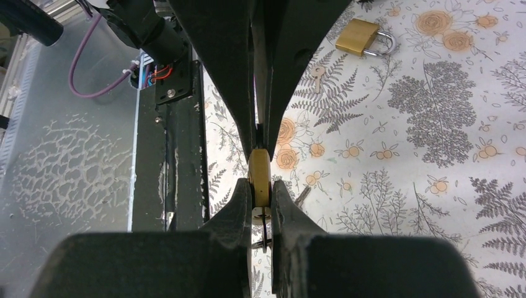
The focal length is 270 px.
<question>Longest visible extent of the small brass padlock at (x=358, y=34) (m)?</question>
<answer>0.072m.</answer>
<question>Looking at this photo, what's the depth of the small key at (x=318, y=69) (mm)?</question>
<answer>373mm.</answer>
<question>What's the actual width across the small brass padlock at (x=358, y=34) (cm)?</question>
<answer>4.3cm.</answer>
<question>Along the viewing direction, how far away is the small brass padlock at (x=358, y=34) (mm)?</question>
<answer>352mm.</answer>
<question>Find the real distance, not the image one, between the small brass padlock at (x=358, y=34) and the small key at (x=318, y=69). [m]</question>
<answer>0.067m.</answer>
